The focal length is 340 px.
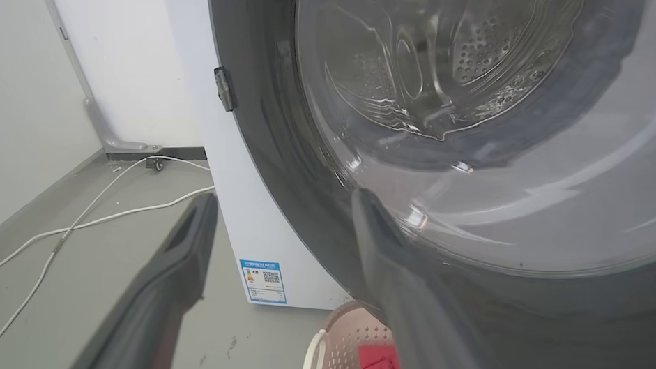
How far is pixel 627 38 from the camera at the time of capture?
341mm

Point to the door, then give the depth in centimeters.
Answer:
(484, 145), 42.8 centimeters

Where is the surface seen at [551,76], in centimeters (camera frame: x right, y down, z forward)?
(24.4, -11.8, 38.3)

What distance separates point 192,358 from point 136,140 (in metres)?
0.86

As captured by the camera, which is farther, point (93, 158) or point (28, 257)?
point (93, 158)

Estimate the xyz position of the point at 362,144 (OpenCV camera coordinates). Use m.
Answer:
(0.043, -0.050, 0.437)

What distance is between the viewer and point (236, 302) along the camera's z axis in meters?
0.68

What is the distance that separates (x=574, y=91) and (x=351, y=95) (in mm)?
241

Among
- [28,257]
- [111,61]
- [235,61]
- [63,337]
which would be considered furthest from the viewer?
[111,61]

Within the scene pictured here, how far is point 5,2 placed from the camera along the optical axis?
77.1 centimetres

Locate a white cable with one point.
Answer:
(67,231)

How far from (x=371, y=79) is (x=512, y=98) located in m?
0.16

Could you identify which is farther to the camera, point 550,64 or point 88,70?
point 88,70

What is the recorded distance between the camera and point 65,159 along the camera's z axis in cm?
98.8

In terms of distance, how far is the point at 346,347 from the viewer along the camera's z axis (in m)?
0.48

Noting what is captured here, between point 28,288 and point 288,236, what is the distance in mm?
692

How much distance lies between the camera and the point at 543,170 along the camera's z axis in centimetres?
42.0

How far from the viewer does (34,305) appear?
69.1 cm

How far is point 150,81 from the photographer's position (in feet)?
3.35
